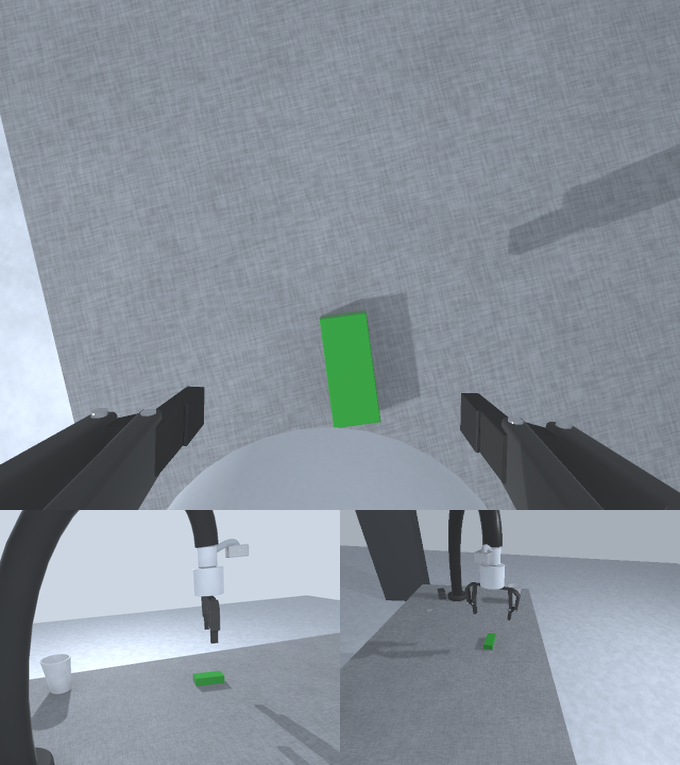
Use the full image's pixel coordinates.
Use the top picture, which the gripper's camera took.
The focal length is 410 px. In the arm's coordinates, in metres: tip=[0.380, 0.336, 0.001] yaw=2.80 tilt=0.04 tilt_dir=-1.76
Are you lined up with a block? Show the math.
Block: at (350, 369)
Spot straight below the gripper: (335, 357)
Offset right in the image ≈ 0.010 m
Offset up in the image ≈ -0.007 m
Image right, in the arm's axes = (cos(yaw), sin(yaw)) = (cos(2.80), sin(2.80)) = (-0.942, 0.335)
Image up, in the arm's axes = (-sin(yaw), cos(yaw)) = (-0.335, -0.942)
Move = offset right × image right + offset up × image up = 0.010 × (-0.942, 0.335) + (-0.007) × (-0.335, -0.942) = (-0.007, 0.010) m
New position = tip + move = (0.380, 0.336) + (-0.007, 0.010) = (0.373, 0.346) m
Distance to move = √((-0.007)² + 0.010²) = 0.012 m
Lined up (within 0.02 m)? 0.012 < 0.02, so yes
